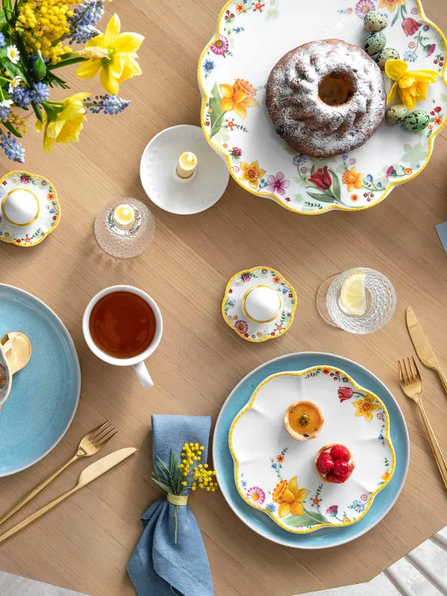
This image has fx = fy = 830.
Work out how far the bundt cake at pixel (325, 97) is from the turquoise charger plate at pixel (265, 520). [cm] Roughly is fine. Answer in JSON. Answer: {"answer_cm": 56}
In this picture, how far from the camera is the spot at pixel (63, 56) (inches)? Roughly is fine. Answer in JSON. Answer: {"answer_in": 34}
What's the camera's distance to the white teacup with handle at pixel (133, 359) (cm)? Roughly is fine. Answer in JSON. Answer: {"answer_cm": 105}
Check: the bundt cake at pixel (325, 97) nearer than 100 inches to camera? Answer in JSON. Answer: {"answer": true}
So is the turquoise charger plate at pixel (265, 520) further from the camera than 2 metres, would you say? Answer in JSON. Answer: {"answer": false}
